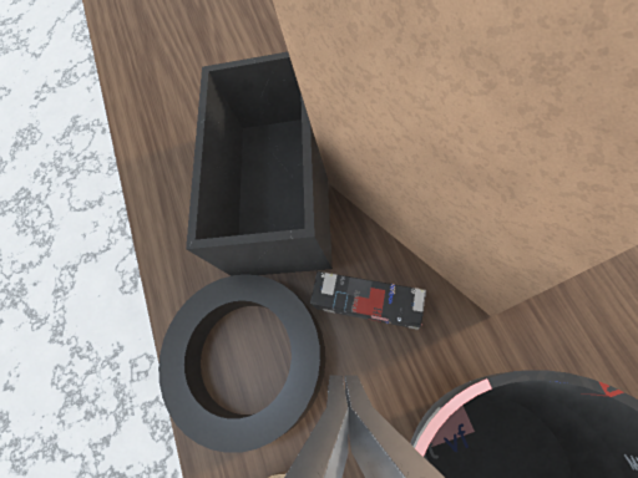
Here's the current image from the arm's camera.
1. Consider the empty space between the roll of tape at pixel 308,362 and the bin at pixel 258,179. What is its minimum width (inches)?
0.2
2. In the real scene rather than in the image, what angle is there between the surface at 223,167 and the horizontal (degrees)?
90
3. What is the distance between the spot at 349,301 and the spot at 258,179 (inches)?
5.4
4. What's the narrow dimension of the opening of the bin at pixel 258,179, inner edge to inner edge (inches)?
2.7
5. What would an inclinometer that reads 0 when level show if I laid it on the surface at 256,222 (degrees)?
0
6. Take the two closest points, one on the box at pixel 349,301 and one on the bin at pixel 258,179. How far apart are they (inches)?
0.3
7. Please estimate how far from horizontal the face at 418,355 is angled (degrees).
0
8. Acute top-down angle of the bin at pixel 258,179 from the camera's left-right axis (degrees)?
88
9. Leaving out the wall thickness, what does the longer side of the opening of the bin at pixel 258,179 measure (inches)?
5.2
